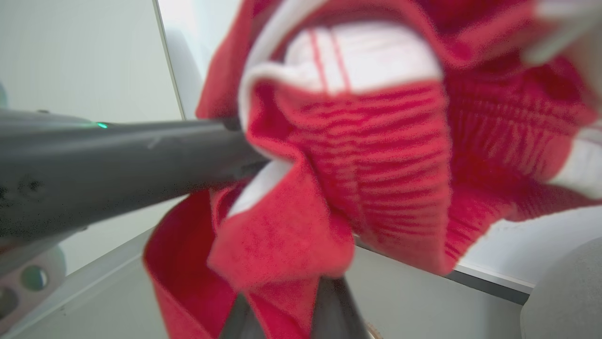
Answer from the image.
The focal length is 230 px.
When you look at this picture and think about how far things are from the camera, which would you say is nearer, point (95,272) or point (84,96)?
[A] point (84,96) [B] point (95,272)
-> A
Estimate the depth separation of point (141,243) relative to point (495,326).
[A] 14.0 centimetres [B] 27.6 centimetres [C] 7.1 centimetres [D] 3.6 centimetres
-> B
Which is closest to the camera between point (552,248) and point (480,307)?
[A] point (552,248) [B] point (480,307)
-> A
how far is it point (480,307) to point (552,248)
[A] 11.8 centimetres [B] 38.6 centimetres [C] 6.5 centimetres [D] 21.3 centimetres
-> D
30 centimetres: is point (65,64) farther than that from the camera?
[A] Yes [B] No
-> A
